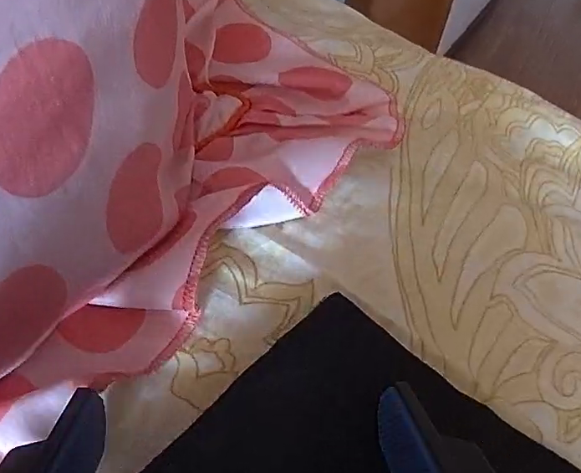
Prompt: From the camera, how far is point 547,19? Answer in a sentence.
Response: From the lens, point 547,19 is about 215.6 centimetres away.

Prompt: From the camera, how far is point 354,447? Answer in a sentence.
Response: From the lens, point 354,447 is about 11.3 centimetres away.

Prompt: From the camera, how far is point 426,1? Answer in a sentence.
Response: From the lens, point 426,1 is about 120.4 centimetres away.

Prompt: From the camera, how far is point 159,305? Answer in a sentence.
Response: From the lens, point 159,305 is about 12.4 centimetres away.

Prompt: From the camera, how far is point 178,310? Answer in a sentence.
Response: From the lens, point 178,310 is about 12.5 centimetres away.

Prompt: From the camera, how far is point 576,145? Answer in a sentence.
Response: From the lens, point 576,145 is about 18.3 centimetres away.

